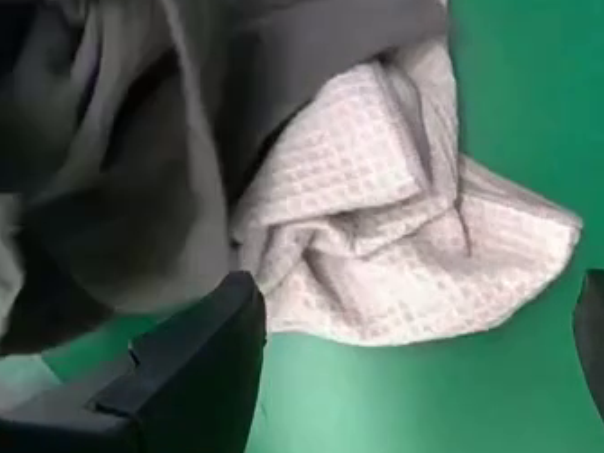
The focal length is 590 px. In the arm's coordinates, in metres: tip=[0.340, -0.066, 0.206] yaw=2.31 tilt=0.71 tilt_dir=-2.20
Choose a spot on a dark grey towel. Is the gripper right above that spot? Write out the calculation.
Dark grey towel: at (220, 33)
Where the gripper would land: (451, 369)
Offset right in the picture ≈ -0.092 m
Offset up in the picture ≈ 0.139 m
Picture right, in the arm's axes = (cos(yaw), sin(yaw)) = (cos(2.31), sin(2.31)) = (-0.674, 0.739)
Picture up, in the arm's axes = (-sin(yaw), cos(yaw)) = (-0.739, -0.674)
Move = offset right · picture right + offset up · picture up = -0.092 · (-0.674, 0.739) + 0.139 · (-0.739, -0.674) = (-0.041, -0.162) m
Goal = tip + move = (0.340, -0.066) + (-0.041, -0.162) = (0.299, -0.228) m
Length of the move = √((-0.041)² + (-0.162)²) = 0.167 m
Lined up (within 0.02 m)? 0.167 ≥ 0.02, so no
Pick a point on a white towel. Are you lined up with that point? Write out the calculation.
White towel: at (401, 249)
Where the gripper would land: (451, 369)
Offset right in the picture ≈ -0.021 m
Offset up in the picture ≈ 0.056 m
Picture right, in the arm's axes = (cos(yaw), sin(yaw)) = (cos(2.31), sin(2.31)) = (-0.674, 0.739)
Picture up, in the arm's axes = (-sin(yaw), cos(yaw)) = (-0.739, -0.674)
Move = offset right · picture right + offset up · picture up = -0.021 · (-0.674, 0.739) + 0.056 · (-0.739, -0.674) = (-0.027, -0.053) m
Goal = tip + move = (0.340, -0.066) + (-0.027, -0.053) = (0.313, -0.119) m
Length of the move = √((-0.027)² + (-0.053)²) = 0.059 m
Lined up (within 0.02 m)? 0.059 ≥ 0.02, so no
